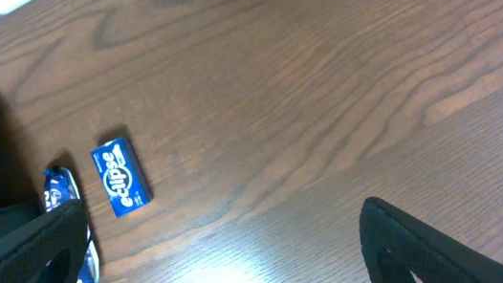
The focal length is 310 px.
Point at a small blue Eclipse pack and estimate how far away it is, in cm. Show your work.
Position in the image: (114, 158)
Endpoints: (108, 143), (134, 208)
Span in pixels = sqrt((134 - 108)^2 + (208 - 143)^2) = 70 px
Physical span ≈ 7.5 cm
Distance from the camera = focal length * physical span / span in pixels = 310 * 7.5 / 70 = 33.2 cm
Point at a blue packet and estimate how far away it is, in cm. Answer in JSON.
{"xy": [61, 191], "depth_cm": 33.5}
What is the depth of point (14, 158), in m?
0.37
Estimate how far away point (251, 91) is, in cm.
34.7
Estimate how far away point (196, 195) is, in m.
0.34
